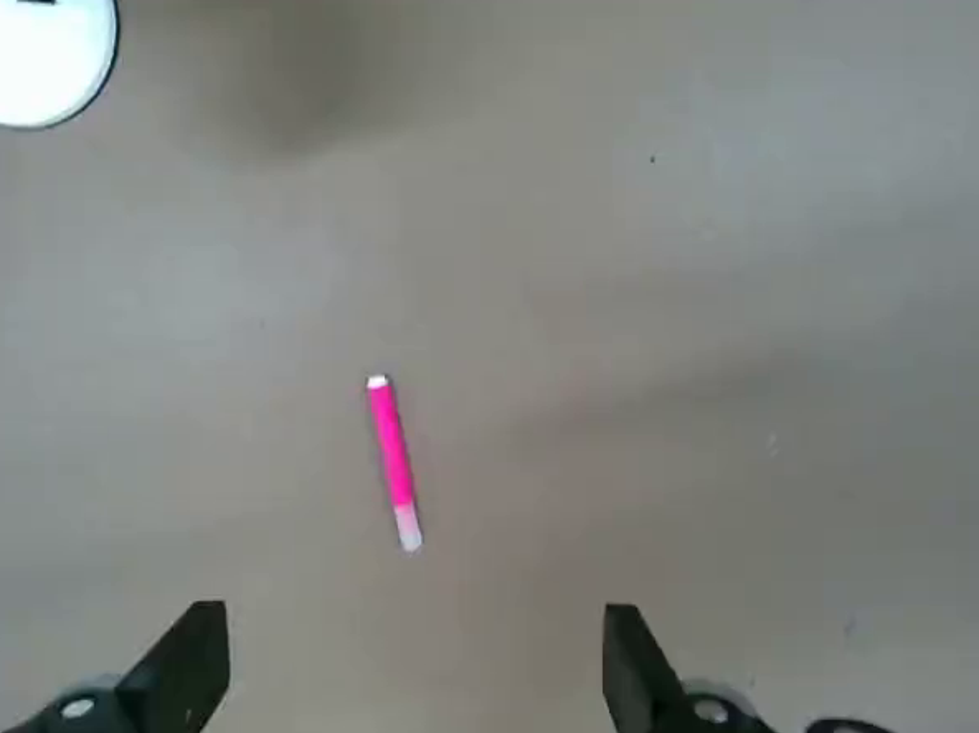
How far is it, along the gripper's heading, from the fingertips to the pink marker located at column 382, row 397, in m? 0.311 m.
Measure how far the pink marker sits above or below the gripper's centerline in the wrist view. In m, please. Up by 0.017 m.
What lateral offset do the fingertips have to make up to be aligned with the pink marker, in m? Left by 0.049 m.
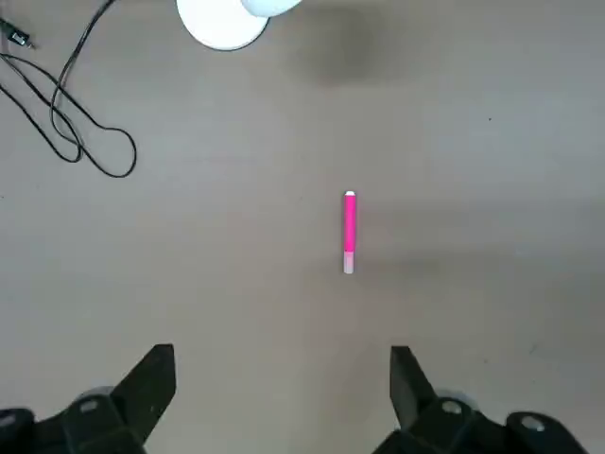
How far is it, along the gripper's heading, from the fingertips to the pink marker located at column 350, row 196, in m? 0.435 m.
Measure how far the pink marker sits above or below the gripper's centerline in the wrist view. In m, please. Up by 0.053 m.
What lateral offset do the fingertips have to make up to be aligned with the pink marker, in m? Right by 0.073 m.
